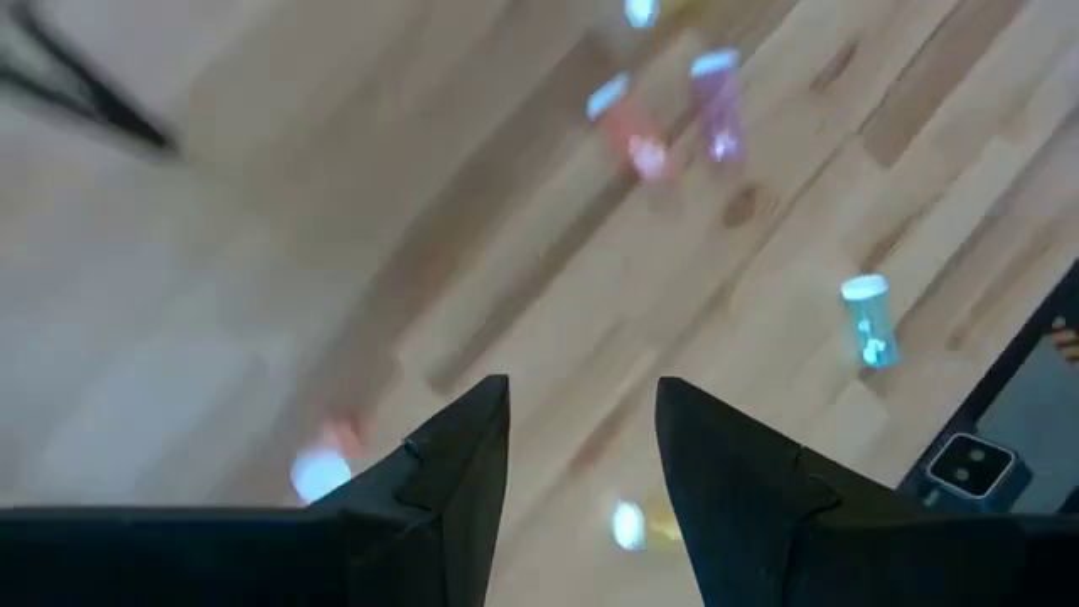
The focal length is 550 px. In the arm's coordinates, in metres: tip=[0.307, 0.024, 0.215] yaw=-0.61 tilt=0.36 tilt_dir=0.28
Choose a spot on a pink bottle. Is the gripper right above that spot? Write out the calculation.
Pink bottle: at (713, 73)
Where the gripper would land: (474, 312)
Offset right in the picture: about 0.156 m
Offset up in the picture: about 0.154 m
Picture right, in the arm's axes = (cos(yaw), sin(yaw)) = (cos(-0.61), sin(-0.61)) = (0.820, -0.573)
Picture up, in the arm's axes = (-sin(yaw), cos(yaw)) = (0.573, 0.820)
Move = offset right * picture right + offset up * picture up = 0.156 * (0.820, -0.573) + 0.154 * (0.573, 0.820) = (0.216, 0.037) m
New position = tip + move = (0.307, 0.024) + (0.216, 0.037) = (0.523, 0.061) m
Length of the move = sqrt(0.216^2 + 0.037^2) = 0.219 m
Lined up (within 0.02 m)? 0.219 >= 0.02, so no
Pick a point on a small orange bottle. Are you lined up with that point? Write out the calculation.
Small orange bottle: at (616, 112)
Where the gripper would land: (474, 312)
Offset right in the picture: about 0.090 m
Offset up in the picture: about 0.125 m
Picture right, in the arm's axes = (cos(yaw), sin(yaw)) = (cos(-0.61), sin(-0.61)) = (0.820, -0.573)
Picture up, in the arm's axes = (-sin(yaw), cos(yaw)) = (0.573, 0.820)
Move = offset right * picture right + offset up * picture up = 0.090 * (0.820, -0.573) + 0.125 * (0.573, 0.820) = (0.145, 0.051) m
New position = tip + move = (0.307, 0.024) + (0.145, 0.051) = (0.452, 0.075) m
Length of the move = sqrt(0.145^2 + 0.051^2) = 0.154 m
Lined up (within 0.02 m)? 0.154 >= 0.02, so no
